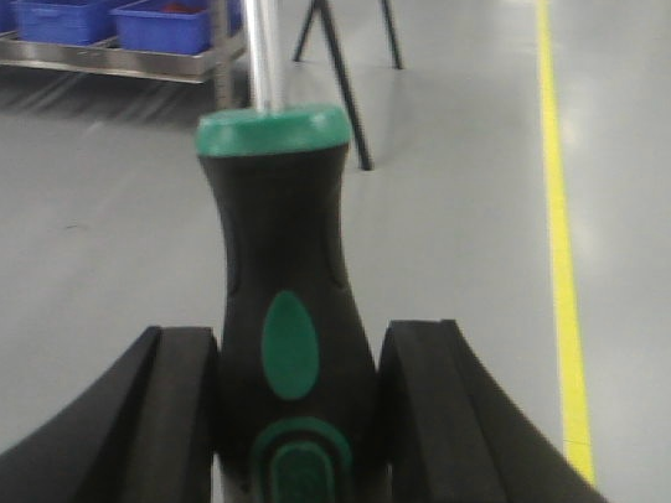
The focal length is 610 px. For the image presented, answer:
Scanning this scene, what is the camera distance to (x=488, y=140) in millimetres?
2490

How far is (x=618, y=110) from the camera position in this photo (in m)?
2.724

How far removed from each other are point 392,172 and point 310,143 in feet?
7.252

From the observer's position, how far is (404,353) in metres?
0.101

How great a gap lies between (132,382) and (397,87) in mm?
2943

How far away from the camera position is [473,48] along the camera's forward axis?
3321 mm

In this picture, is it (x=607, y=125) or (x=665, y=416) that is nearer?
(x=665, y=416)

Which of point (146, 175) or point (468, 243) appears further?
point (146, 175)

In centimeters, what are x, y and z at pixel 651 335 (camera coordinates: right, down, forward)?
(81.8, 21.4, 167.0)

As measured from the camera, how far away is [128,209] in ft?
6.781

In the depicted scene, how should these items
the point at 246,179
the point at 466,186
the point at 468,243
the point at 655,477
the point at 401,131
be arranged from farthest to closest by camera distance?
the point at 401,131 → the point at 466,186 → the point at 468,243 → the point at 655,477 → the point at 246,179

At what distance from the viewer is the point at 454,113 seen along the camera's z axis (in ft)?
8.816

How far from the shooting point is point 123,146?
2420 millimetres

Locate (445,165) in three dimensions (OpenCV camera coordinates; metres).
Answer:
(0.417, -0.327, 2.328)

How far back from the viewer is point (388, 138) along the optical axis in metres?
2.496

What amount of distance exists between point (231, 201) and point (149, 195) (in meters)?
2.145

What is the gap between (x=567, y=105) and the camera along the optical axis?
9.031 feet

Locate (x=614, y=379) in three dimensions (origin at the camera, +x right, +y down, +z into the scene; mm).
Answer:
(668, 306, 1549)

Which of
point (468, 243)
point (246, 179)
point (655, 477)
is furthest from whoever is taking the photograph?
point (468, 243)

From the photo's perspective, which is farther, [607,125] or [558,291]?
[607,125]

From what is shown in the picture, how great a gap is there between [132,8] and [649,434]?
87.46 inches

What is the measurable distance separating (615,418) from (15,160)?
2194 millimetres

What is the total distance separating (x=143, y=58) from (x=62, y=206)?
2.113 feet
